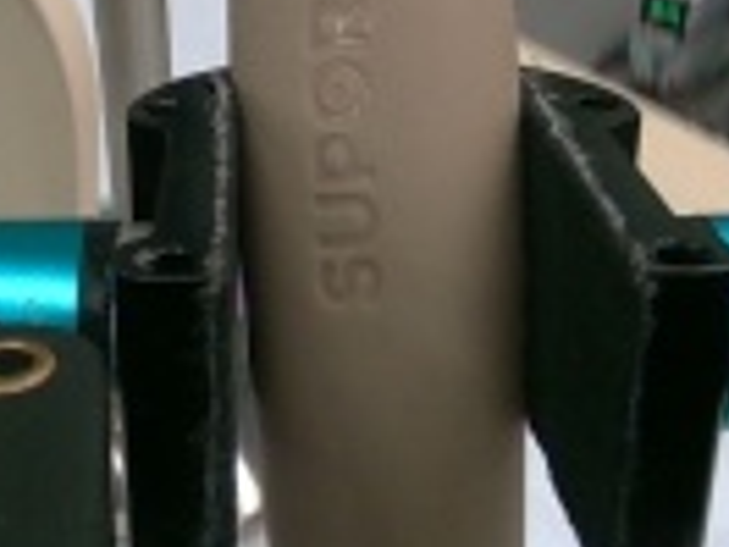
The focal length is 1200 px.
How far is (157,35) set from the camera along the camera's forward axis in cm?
28.7

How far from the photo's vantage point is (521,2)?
6.441 feet

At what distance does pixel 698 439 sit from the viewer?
3.01 inches

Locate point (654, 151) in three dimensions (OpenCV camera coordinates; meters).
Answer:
(0.110, -0.048, 0.469)

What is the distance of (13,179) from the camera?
23.8 cm

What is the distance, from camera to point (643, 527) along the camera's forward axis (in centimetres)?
8.0

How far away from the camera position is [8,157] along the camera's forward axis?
0.24 metres

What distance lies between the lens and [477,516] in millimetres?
96

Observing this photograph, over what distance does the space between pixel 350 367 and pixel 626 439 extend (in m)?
0.02

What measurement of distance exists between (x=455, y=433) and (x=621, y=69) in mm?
1758

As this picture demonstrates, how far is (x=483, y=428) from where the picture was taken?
9.4 centimetres

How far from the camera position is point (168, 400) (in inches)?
2.75

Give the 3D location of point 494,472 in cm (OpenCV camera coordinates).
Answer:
(1.0, 1.5, 9.6)

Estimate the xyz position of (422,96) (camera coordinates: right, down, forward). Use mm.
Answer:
(4, -12, 83)

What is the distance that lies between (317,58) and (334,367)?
0.075ft
